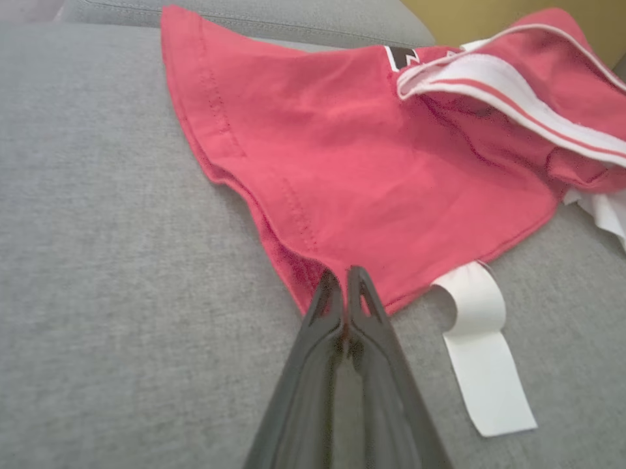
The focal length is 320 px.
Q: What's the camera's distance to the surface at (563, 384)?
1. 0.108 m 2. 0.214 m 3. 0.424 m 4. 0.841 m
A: 1.
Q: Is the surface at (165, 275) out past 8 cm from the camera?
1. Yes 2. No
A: 1.
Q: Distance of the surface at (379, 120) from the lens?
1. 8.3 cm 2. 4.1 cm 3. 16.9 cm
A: 3.
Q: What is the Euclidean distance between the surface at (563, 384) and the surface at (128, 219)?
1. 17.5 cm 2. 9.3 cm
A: 1.
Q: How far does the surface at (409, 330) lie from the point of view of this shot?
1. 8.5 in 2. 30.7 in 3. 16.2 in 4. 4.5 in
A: 4.
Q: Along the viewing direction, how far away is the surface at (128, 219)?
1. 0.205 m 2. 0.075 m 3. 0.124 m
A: 3.
